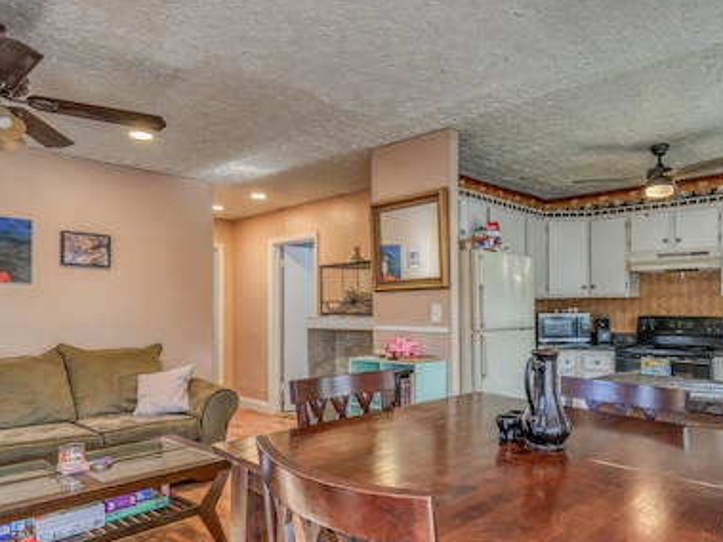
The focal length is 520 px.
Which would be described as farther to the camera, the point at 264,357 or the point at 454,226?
the point at 264,357

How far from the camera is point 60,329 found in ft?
14.2

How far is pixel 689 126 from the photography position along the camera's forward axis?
3.41 m

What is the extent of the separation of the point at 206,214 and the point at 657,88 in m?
3.95

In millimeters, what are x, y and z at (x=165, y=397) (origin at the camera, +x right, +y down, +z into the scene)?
(-1419, 950, 3896)

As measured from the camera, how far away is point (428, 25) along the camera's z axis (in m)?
2.35

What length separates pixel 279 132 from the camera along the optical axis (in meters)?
3.79

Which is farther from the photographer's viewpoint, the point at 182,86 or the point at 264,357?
the point at 264,357

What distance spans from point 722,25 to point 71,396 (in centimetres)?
444

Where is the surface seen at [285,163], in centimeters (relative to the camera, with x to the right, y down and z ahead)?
(-61, -87, 452)

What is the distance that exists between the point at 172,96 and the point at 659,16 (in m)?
2.55

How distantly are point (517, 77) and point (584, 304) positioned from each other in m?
3.53

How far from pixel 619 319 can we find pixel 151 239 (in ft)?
15.3

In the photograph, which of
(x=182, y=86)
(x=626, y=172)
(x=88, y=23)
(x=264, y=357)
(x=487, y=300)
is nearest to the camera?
(x=88, y=23)

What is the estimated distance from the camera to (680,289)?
487 centimetres

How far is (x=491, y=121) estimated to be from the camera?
3.44 m

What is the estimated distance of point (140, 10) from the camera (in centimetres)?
235

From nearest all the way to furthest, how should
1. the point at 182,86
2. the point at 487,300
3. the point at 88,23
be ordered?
the point at 88,23 → the point at 182,86 → the point at 487,300

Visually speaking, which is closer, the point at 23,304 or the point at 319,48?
the point at 319,48

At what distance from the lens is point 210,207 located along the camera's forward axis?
5.29 meters

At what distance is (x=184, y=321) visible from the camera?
5005mm

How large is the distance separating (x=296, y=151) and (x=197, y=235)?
154cm

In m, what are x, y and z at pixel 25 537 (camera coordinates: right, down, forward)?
(-1.42, 1.15, 2.27)
